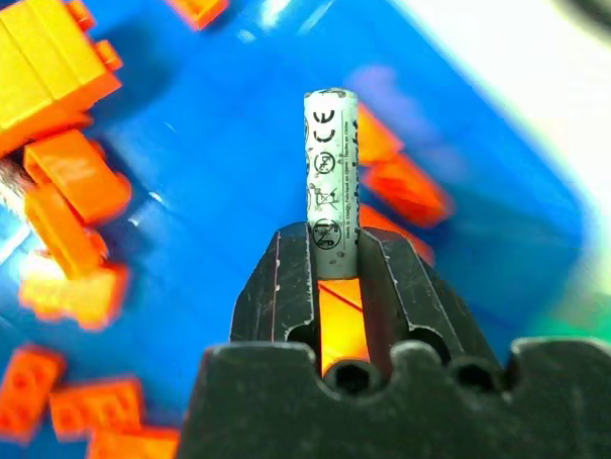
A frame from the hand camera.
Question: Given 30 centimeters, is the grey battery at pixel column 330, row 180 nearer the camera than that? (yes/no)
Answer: yes

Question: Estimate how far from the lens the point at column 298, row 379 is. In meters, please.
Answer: roughly 0.055 meters

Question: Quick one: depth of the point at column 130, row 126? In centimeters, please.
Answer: roughly 15.8 centimeters

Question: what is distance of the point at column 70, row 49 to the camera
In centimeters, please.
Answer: roughly 12.6 centimeters

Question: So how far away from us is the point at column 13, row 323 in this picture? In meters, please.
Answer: roughly 0.150 meters

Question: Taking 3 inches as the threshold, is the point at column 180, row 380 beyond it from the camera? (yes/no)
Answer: yes

